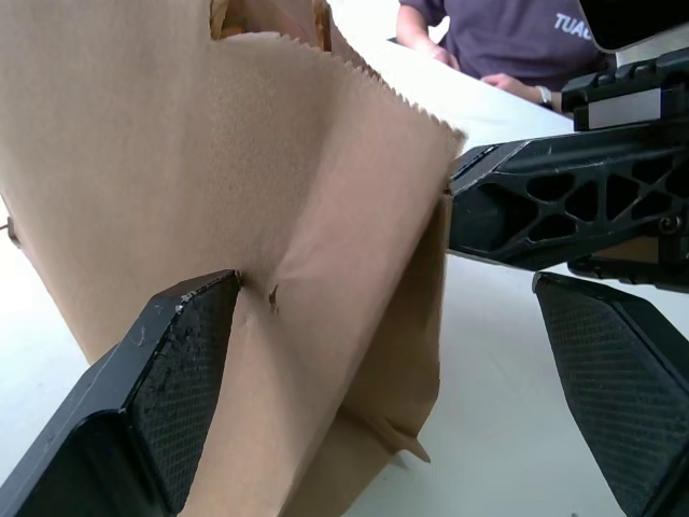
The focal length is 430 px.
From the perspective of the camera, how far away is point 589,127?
0.120 metres

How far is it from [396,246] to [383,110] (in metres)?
0.023

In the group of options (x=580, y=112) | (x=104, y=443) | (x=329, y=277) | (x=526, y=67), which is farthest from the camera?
(x=526, y=67)

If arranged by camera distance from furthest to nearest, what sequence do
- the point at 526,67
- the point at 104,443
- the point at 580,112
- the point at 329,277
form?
the point at 526,67 → the point at 580,112 → the point at 329,277 → the point at 104,443

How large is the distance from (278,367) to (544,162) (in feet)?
0.240

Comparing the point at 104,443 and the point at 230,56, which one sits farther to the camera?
the point at 230,56

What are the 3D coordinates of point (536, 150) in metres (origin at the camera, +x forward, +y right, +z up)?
(0.092, 0.041, 0.023)

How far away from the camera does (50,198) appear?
4.70 inches

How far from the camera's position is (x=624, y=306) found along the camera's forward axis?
7.2cm

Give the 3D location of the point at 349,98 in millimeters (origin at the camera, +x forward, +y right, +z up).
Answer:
(74, 0, 28)

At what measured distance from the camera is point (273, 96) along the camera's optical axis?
82 millimetres

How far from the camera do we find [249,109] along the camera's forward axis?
85mm

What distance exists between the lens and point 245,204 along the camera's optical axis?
9.2cm

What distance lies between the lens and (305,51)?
0.075 metres

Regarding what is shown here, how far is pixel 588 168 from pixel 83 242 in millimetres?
131

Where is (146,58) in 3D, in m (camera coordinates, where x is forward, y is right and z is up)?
(0.095, -0.045, 0.045)

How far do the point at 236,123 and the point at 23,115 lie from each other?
2.76 inches

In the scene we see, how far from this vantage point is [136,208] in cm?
10.7

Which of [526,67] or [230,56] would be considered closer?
[230,56]

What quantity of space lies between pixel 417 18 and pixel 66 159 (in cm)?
98.7

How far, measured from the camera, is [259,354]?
9.8 centimetres

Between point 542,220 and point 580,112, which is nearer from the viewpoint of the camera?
point 542,220

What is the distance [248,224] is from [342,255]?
26 millimetres
